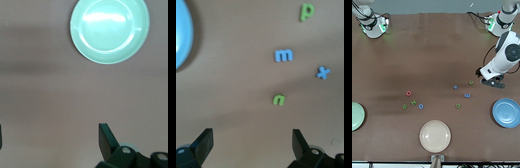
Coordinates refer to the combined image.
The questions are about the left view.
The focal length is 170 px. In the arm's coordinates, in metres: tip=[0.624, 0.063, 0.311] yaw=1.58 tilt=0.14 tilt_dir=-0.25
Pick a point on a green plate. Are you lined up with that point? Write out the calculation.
Green plate: at (109, 24)
Where the gripper would land: (59, 59)
Gap right in the image ≈ 0.133 m
Gap up in the image ≈ 0.098 m
Image right, in the arm's axes = (cos(yaw), sin(yaw)) = (cos(1.58), sin(1.58)) = (-0.009, 1.000)
Image up, in the arm's axes = (-sin(yaw), cos(yaw)) = (-1.000, -0.009)
Move = gap right × image right + gap up × image up = 0.133 × (-0.009, 1.000) + 0.098 × (-1.000, -0.009) = (-0.099, 0.132) m
Target = tip + move = (0.624, 0.063) + (-0.099, 0.132) = (0.525, 0.195) m
Length of the move = √((-0.099)² + 0.132²) = 0.165 m
Lined up (within 0.02 m)? 0.165 ≥ 0.02, so no
